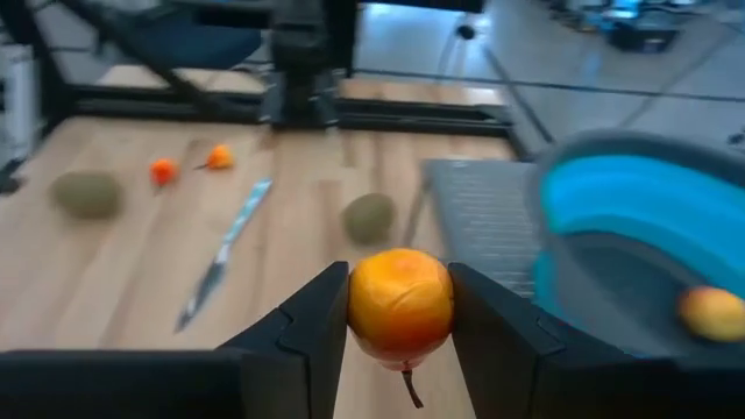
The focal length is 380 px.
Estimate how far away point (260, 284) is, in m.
0.411
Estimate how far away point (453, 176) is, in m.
0.331
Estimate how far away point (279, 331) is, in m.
0.065
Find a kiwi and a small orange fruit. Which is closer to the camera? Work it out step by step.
Kiwi: pixel (86, 191), depth: about 42.8 cm
Small orange fruit: pixel (399, 312), depth: about 9.4 cm
Depths: 9.4 < 42.8
Closer: small orange fruit
